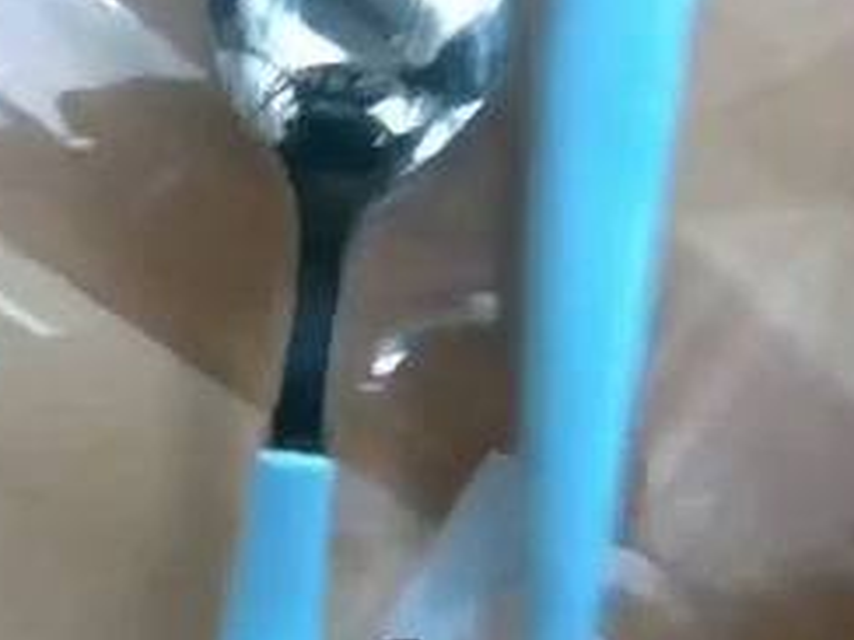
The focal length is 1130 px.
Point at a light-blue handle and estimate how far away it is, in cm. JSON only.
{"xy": [628, 8], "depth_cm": 11.1}
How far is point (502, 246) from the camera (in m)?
0.128
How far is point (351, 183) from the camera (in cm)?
11.2
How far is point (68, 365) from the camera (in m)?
0.118
